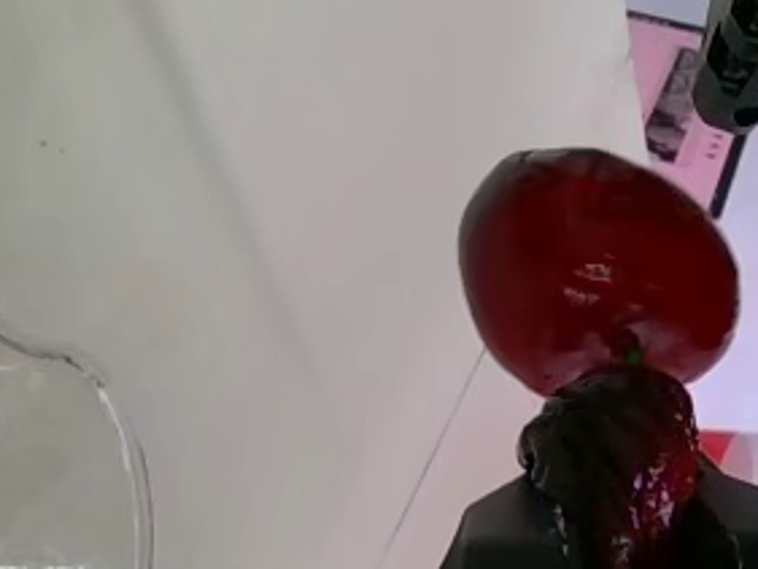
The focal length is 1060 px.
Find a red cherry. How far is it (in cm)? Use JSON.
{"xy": [597, 265], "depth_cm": 10.1}
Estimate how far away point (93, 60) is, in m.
0.241
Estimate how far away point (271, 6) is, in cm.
30.2
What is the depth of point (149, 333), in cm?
26.6
